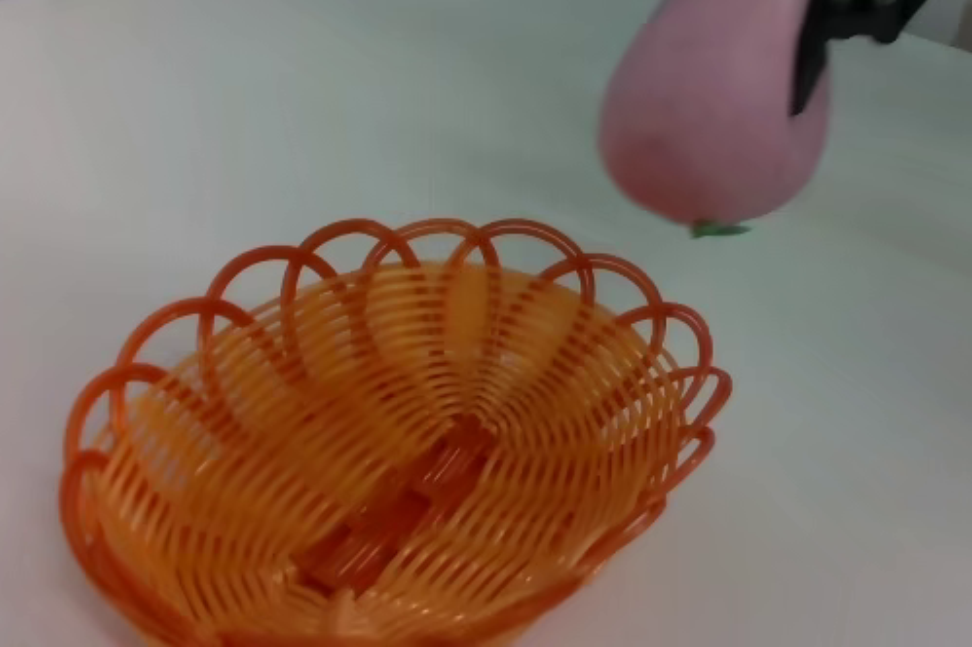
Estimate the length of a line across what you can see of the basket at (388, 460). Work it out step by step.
Actual size ≈ 13.7 cm
Edges: (65, 432), (713, 432)
Apparent size = 713 - 65 = 648 px
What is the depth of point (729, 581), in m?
0.285
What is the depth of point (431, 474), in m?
0.293
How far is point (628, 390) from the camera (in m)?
0.315
